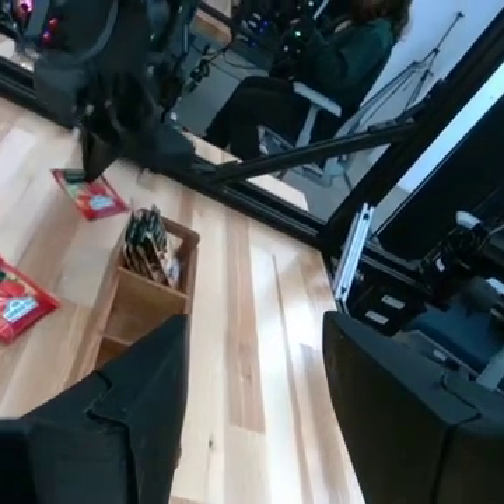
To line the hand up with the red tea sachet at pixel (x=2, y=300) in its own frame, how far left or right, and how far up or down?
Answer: Left 0.185 metres, then down 0.102 metres
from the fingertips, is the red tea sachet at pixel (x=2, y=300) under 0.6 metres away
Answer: Yes
